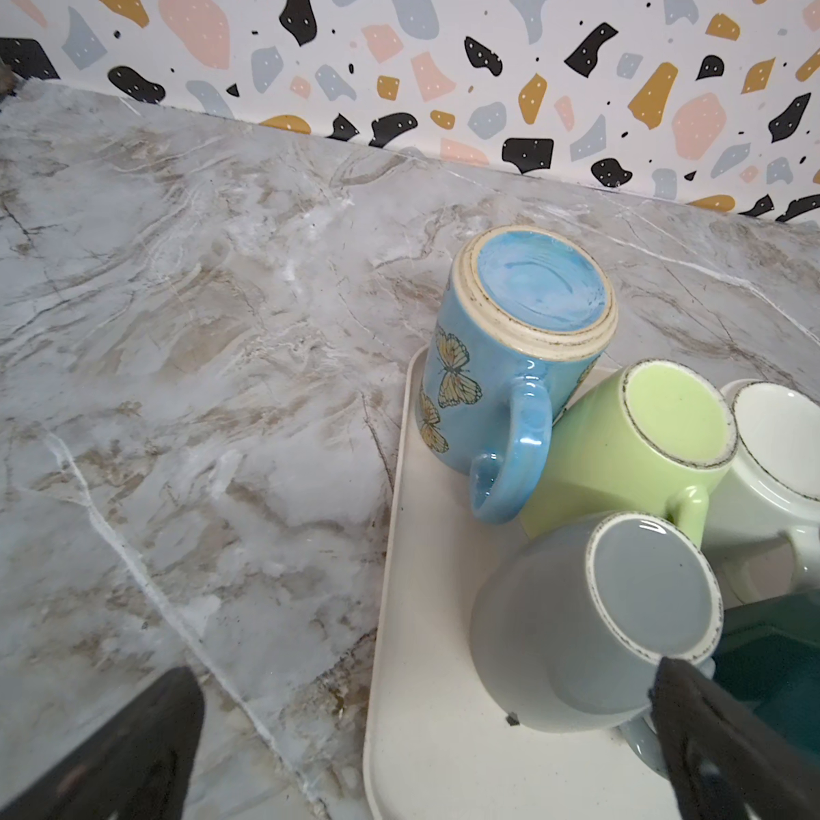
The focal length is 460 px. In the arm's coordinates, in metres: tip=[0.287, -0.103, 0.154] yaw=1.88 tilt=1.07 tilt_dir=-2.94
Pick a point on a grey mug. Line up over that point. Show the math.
Grey mug: pixel (597, 624)
Going straight down, the gripper lands at: (374, 724)
Offset right in the image ~ 0.065 m
Offset up in the image ~ 0.021 m
Image right, in the arm's axes = (cos(yaw), sin(yaw)) = (cos(1.88), sin(1.88)) = (-0.304, 0.953)
Image up, in the arm's axes = (-sin(yaw), cos(yaw)) = (-0.953, -0.304)
Move = offset right * image right + offset up * image up = 0.065 * (-0.304, 0.953) + 0.021 * (-0.953, -0.304) = (-0.040, 0.056) m
Goal = tip + move = (0.287, -0.103) + (-0.040, 0.056) = (0.247, -0.047) m
Length of the move = sqrt((-0.040)**2 + 0.056**2) = 0.069 m
Lined up already (within 0.02 m)? 0.069 >= 0.02, so no
